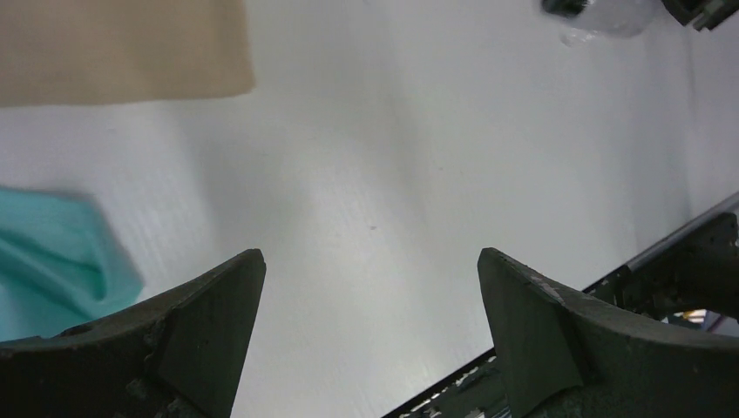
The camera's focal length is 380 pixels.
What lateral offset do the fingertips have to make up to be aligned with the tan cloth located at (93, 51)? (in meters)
Maybe 0.138 meters to the left.
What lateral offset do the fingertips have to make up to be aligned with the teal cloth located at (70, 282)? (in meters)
Maybe 0.160 meters to the left.
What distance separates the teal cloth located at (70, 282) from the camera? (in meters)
It's 0.198 meters away.
